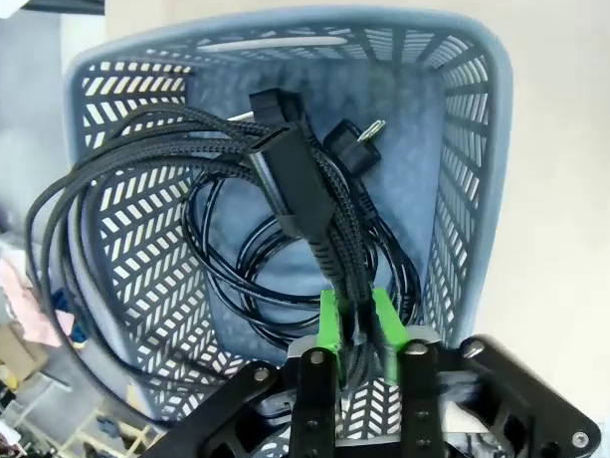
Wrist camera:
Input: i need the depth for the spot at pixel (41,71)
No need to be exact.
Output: 1.38 meters.
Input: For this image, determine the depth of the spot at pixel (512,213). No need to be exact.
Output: 0.25 meters.
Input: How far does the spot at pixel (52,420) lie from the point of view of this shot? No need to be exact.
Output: 3.13 meters.
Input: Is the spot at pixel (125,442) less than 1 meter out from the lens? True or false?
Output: False.
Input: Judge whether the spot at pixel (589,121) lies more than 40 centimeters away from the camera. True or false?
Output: False.
